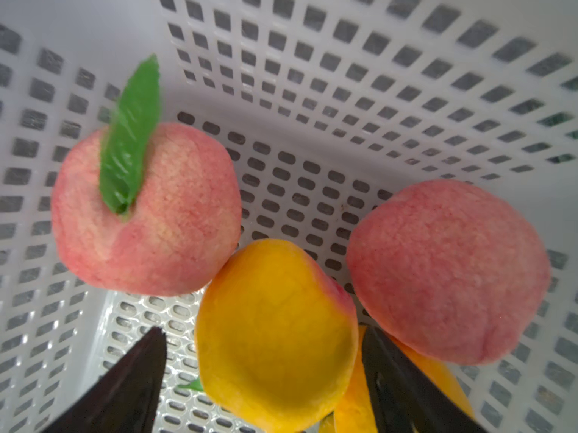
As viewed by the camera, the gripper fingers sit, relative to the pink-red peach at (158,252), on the right.
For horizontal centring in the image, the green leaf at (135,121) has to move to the right.
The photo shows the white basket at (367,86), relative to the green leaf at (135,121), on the right.
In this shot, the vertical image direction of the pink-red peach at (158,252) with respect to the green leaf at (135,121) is down.
